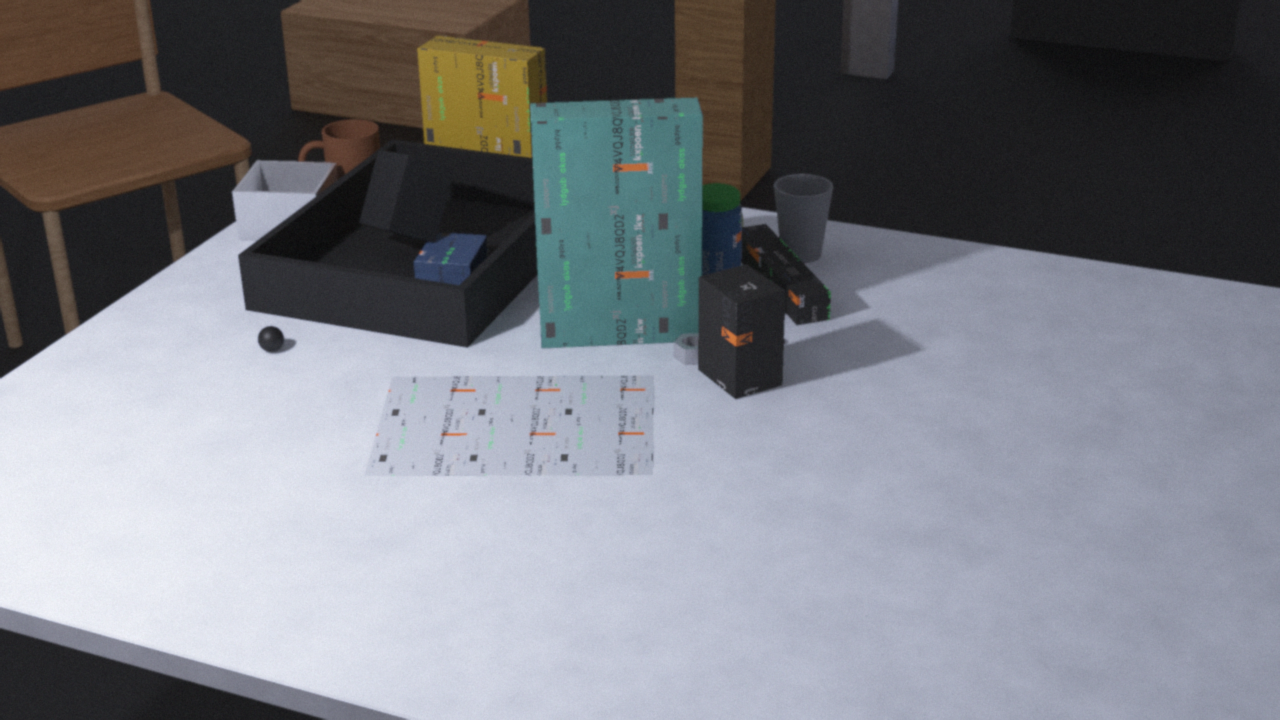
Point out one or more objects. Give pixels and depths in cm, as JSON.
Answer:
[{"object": "cup", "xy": [803, 213], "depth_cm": 215.6}]

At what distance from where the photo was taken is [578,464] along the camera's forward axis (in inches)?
70.01

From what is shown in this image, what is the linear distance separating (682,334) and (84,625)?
75.3cm

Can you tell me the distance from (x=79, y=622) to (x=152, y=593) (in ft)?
0.230

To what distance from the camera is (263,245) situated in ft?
6.869

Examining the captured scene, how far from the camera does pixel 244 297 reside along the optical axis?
2090mm

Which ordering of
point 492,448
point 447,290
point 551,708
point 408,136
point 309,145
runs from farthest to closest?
point 408,136 → point 309,145 → point 447,290 → point 492,448 → point 551,708

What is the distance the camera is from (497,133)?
2.368 m

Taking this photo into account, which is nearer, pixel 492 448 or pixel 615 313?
pixel 492 448

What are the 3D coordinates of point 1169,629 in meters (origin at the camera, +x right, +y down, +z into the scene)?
(0.471, 0.240, 1.525)

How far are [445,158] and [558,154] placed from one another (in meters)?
0.509

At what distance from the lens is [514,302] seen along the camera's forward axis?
2110 mm

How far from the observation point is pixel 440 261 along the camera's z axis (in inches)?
84.04

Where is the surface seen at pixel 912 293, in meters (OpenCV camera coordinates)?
(0.337, -0.082, 2.119)

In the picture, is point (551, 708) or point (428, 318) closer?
point (551, 708)

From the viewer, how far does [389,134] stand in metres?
4.602

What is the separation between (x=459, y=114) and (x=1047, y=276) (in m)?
0.828

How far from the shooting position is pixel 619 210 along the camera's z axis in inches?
75.81
